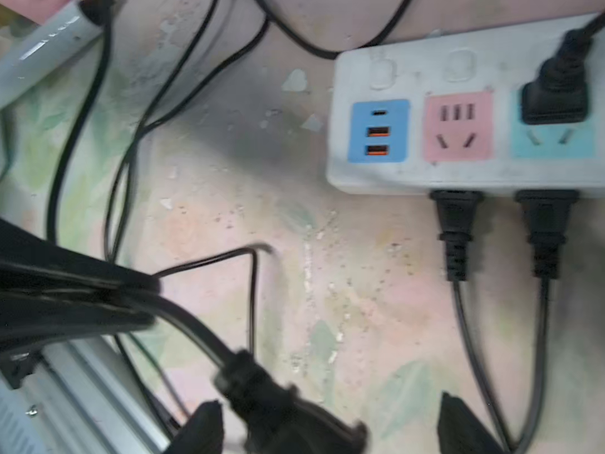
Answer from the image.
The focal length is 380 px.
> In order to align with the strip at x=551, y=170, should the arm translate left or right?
Right.
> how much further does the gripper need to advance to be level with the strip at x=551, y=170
0.099 m.
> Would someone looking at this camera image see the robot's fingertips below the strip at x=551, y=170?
Yes.
